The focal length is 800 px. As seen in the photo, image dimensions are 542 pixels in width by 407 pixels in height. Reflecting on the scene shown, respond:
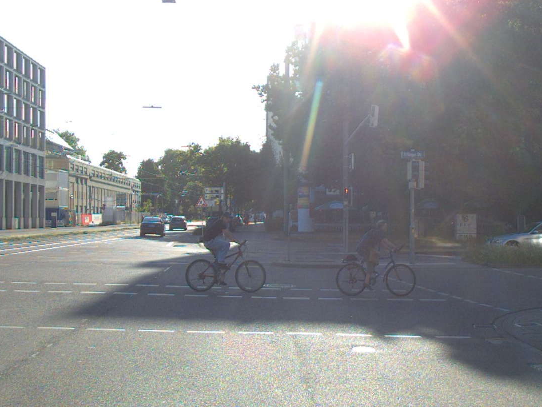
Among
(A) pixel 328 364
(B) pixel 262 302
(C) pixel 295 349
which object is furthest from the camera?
(B) pixel 262 302

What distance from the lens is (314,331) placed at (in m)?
11.5

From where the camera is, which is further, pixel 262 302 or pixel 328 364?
pixel 262 302

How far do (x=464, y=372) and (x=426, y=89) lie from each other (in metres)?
35.6

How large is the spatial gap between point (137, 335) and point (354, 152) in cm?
3598

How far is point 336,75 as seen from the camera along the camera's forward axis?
47.1 meters

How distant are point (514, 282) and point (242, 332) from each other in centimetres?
1037

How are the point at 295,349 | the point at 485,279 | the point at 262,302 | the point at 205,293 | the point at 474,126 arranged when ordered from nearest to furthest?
the point at 295,349 < the point at 262,302 < the point at 205,293 < the point at 485,279 < the point at 474,126

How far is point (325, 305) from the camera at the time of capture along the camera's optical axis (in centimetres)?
1501

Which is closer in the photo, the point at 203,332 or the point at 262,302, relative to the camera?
the point at 203,332

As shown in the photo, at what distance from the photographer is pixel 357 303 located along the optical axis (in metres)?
15.4

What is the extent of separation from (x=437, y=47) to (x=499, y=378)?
120 feet

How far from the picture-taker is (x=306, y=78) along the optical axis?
5044 cm

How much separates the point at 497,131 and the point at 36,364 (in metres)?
37.4

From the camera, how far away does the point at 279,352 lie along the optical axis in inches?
380

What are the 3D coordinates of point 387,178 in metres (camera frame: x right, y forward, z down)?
(6.45, 44.60, -1.33)

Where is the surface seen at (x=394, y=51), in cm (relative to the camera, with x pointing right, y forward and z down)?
(714, 4639, -836)

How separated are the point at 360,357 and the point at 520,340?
2.77 meters

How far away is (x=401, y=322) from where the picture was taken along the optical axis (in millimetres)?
12656

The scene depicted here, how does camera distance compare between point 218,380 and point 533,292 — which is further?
point 533,292

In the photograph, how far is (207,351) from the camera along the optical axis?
9550 mm

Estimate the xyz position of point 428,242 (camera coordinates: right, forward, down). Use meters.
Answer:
(9.01, 45.92, 2.13)

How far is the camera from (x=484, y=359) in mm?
9451
